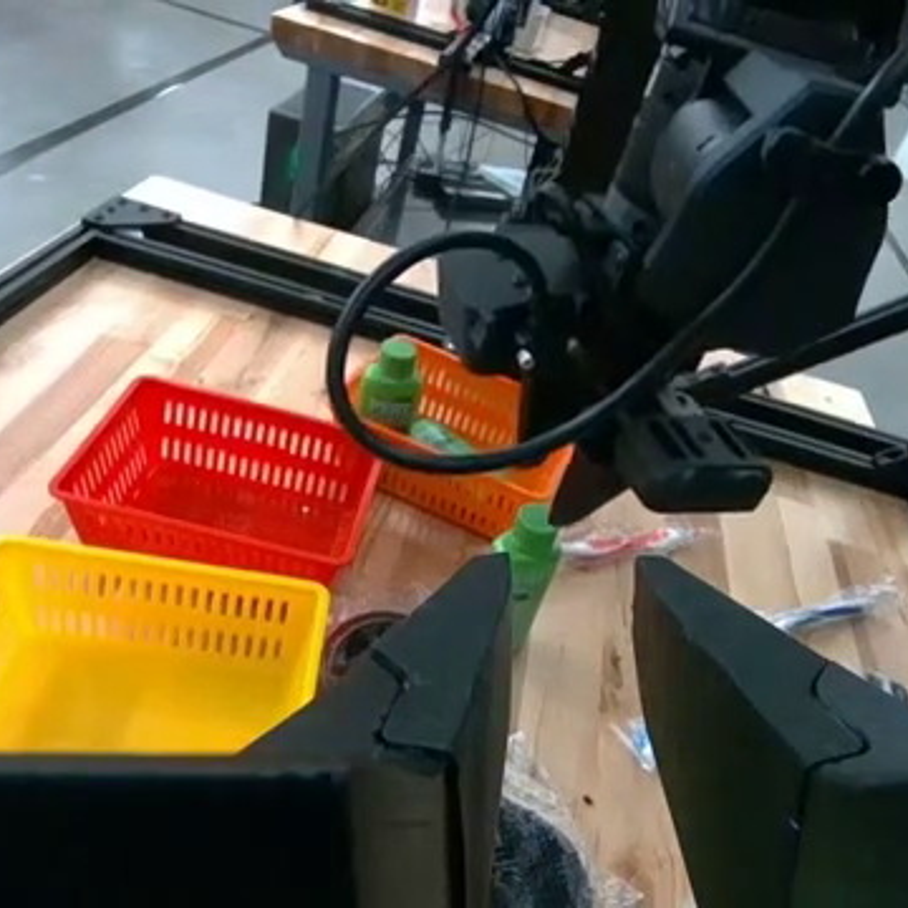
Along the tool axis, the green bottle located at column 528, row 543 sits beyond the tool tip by 277 millimeters.
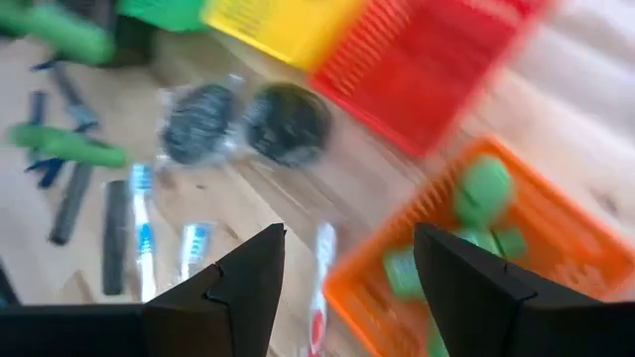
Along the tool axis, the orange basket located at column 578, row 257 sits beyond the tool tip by 83 millimeters.
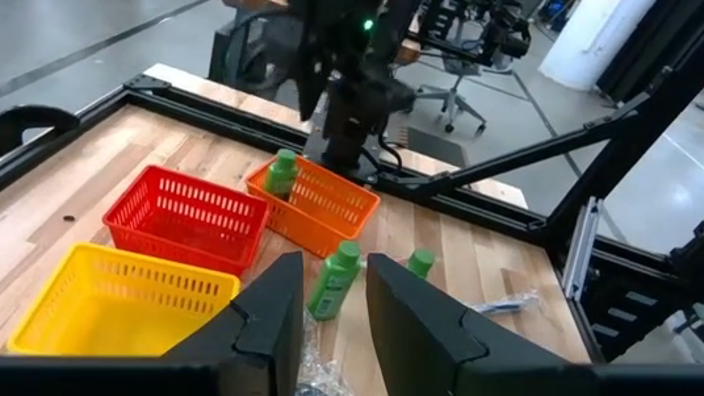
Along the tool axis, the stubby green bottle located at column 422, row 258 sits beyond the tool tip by 290 millimeters.
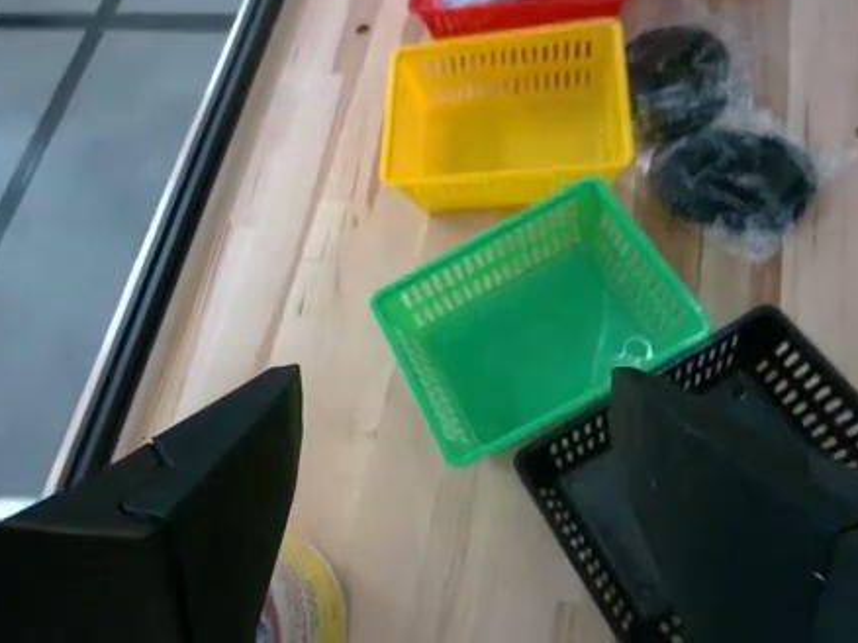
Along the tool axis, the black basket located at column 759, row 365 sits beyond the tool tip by 213 millimeters.
